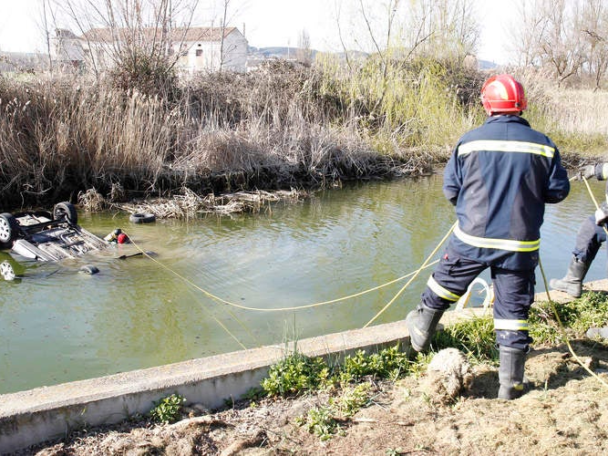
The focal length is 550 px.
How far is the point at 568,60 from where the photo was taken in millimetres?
38713

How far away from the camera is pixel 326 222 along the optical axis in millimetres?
10320

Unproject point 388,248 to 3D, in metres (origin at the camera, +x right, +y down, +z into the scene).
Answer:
(1.32, 0.32, 8.54)

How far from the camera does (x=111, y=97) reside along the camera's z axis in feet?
38.8

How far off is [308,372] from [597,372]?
7.22ft

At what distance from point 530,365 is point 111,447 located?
2979 millimetres

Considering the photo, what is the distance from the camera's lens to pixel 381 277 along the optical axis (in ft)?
23.7

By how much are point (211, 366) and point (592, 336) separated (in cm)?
326

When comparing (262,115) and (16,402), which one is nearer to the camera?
(16,402)

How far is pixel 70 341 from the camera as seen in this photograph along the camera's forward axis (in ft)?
17.6

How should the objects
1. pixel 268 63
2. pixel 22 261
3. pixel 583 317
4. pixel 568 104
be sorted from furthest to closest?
pixel 568 104, pixel 268 63, pixel 22 261, pixel 583 317

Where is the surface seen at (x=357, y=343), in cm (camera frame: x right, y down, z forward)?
(40, 87, 412)

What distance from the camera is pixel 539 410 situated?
11.0 feet

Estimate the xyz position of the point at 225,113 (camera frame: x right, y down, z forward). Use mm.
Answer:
(-2056, -3005, 14496)

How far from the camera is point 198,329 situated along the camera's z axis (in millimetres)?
5639

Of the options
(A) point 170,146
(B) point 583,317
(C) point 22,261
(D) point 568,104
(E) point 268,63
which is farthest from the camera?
(D) point 568,104

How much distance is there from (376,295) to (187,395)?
3398mm

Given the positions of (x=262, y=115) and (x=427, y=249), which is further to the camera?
(x=262, y=115)

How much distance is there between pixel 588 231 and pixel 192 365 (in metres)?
3.85

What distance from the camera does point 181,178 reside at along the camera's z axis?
1177 cm

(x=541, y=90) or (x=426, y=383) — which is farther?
(x=541, y=90)

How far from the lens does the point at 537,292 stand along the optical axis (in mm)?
6609

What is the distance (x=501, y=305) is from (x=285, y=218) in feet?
23.7
